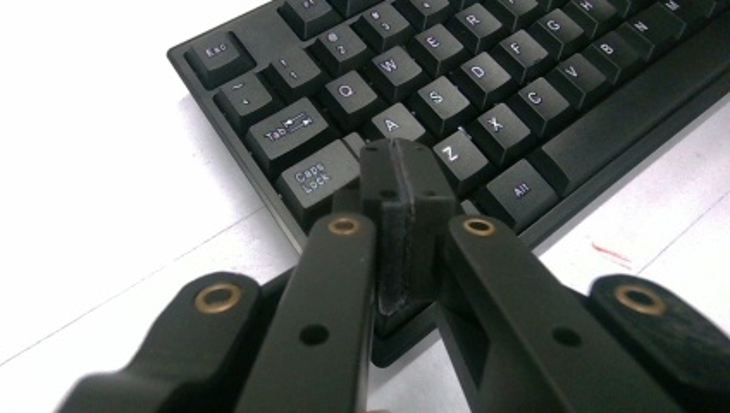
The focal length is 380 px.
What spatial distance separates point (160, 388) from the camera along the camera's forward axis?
0.043 metres

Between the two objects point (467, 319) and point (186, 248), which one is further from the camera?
point (186, 248)

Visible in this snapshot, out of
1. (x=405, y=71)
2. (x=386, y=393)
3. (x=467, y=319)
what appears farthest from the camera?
(x=405, y=71)

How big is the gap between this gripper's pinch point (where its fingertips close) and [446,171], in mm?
22

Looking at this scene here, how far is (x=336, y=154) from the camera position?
0.375 feet

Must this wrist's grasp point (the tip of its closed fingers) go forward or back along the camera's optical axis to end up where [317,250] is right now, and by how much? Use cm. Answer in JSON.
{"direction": "back", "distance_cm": 4.0}

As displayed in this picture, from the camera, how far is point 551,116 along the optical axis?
12.2cm

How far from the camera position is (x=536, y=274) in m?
0.062

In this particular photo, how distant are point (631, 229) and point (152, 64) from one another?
189mm

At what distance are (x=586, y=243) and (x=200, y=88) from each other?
140mm

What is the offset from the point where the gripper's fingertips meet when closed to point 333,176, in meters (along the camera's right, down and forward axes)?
(-0.014, -0.004, 0.004)

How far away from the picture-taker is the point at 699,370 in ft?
0.154

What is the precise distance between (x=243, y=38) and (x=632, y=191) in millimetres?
150

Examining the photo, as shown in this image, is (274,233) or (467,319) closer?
(467,319)

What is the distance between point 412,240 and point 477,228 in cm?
1.4

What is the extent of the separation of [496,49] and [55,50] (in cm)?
17.1

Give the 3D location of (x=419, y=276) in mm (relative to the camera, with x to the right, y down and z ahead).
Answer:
(12, 15, 83)

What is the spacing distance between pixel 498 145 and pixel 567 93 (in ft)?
0.118

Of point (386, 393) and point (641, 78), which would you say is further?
point (641, 78)

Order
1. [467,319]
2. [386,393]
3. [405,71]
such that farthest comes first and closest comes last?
[405,71]
[386,393]
[467,319]

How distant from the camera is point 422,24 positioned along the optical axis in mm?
135

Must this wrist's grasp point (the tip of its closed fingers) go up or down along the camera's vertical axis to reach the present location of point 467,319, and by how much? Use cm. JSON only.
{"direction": "down", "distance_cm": 2.6}

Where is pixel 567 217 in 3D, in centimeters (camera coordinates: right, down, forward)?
(6.2, 0.3, 11.5)

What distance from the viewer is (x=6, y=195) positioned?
0.123 metres

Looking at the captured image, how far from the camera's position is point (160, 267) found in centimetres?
11.6

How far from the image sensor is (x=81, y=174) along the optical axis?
0.127 m

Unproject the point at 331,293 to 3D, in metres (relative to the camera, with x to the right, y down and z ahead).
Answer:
(-0.005, 0.013, 0.058)
